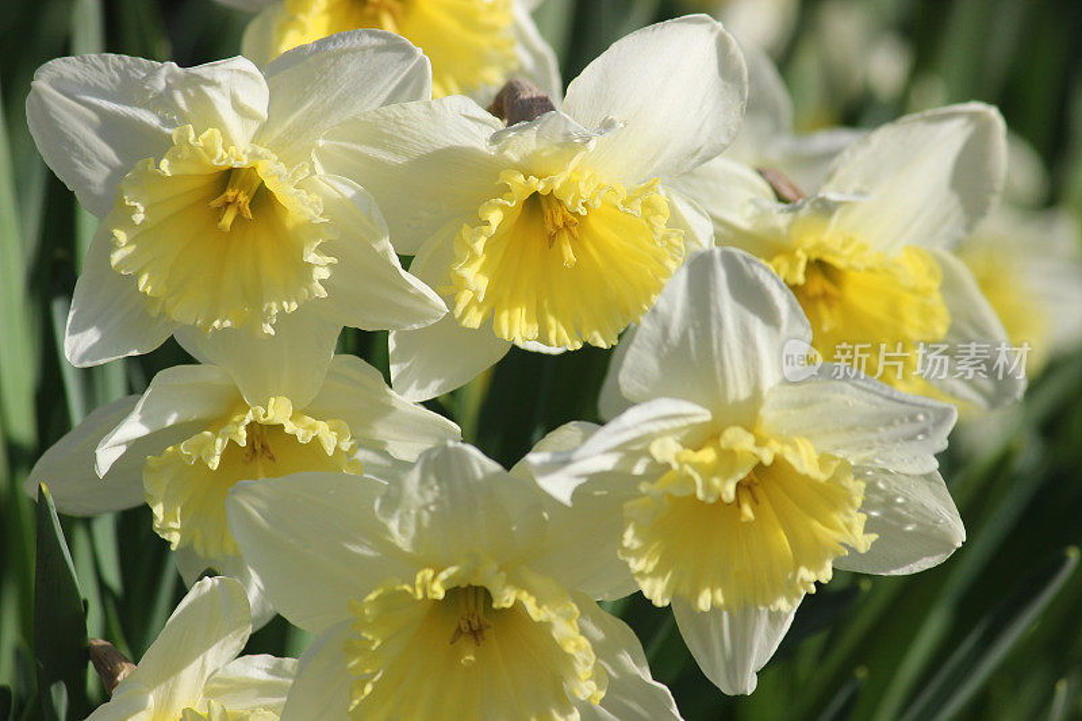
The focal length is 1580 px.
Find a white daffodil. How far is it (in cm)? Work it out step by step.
Position in the image: (442, 597)
Endpoints: (231, 528), (666, 690)
Size in the image = sqrt((666 - 231)^2 + (690 - 528)^2) = 464 px
Actual size: about 8.4 cm
Depth = focal length * actual size / size in the image = 1580 * 8.4 / 464 = 28.6 cm
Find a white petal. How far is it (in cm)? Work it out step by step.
Position in the image: (862, 421)
Endpoints: (766, 401), (946, 438)
Size in the image = sqrt((946 - 766)^2 + (438 - 401)^2) = 184 px
Actual size: about 3.2 cm
Depth = focal length * actual size / size in the image = 1580 * 3.2 / 184 = 27.5 cm
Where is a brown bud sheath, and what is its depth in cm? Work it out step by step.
Position in the image: (520, 103)
Endpoints: (488, 108), (551, 100)
Size in the image = sqrt((551 - 488)^2 + (108 - 100)^2) = 64 px
Actual size: about 1.2 cm
Depth = focal length * actual size / size in the image = 1580 * 1.2 / 64 = 29.6 cm
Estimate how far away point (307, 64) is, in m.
0.290
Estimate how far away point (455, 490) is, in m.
0.273
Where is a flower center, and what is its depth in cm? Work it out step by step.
Position in the image: (469, 648)
Endpoints: (345, 645), (591, 651)
Size in the image = sqrt((591 - 345)^2 + (651 - 645)^2) = 246 px
Actual size: about 4.5 cm
Depth = focal length * actual size / size in the image = 1580 * 4.5 / 246 = 28.9 cm
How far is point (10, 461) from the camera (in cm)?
35.0
